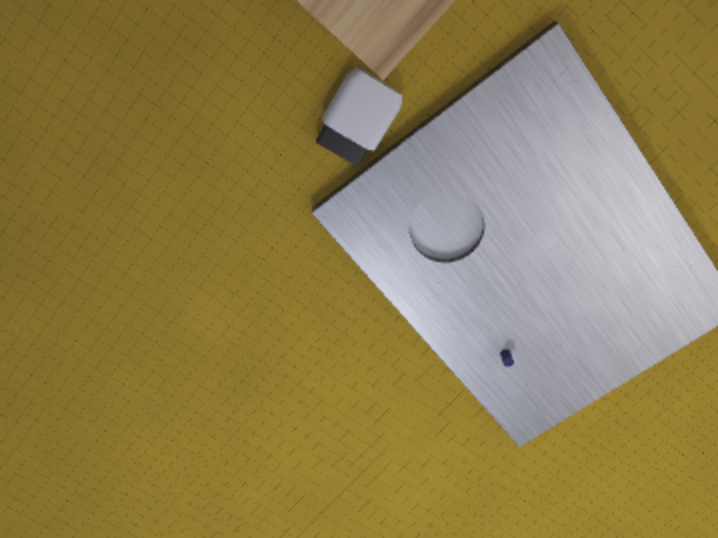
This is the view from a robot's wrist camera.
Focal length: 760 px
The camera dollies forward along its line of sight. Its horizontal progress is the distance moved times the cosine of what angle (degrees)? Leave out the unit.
65
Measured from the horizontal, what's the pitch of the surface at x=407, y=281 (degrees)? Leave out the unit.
0
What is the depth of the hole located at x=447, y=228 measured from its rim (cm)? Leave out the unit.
0.6
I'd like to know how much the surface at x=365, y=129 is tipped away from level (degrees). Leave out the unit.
1
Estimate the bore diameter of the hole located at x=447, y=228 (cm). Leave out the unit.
4.4
